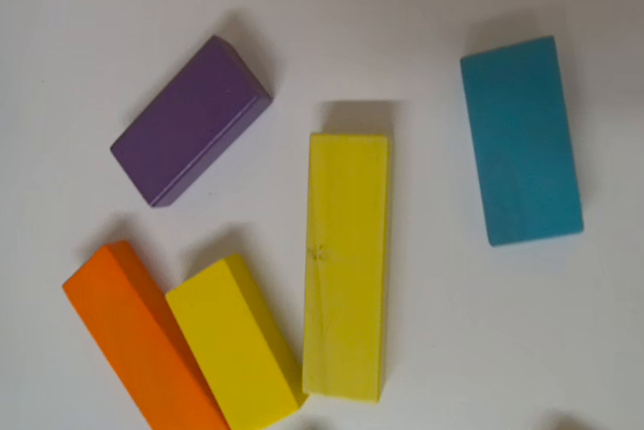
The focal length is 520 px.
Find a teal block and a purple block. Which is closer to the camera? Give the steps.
Teal block: at (522, 141), depth ≈ 17.1 cm
Purple block: at (190, 122), depth ≈ 19.8 cm
Depths: 17.1 < 19.8
Closer to the camera: teal block
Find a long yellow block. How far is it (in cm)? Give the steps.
Position in the image: (346, 266)
Opposite edges: (341, 398), (351, 133)
Apparent span = √((351 − 341)² + (398 − 133)²) = 265 px
Real span ≈ 9.0 cm
Distance from the camera = focal length × real span ÷ apparent span = 520 × 9.0 ÷ 265 = 17.7 cm
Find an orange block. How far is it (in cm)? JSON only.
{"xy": [147, 356], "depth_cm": 20.9}
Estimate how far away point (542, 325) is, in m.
0.185
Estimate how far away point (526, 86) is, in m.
0.170
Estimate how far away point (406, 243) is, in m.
0.195
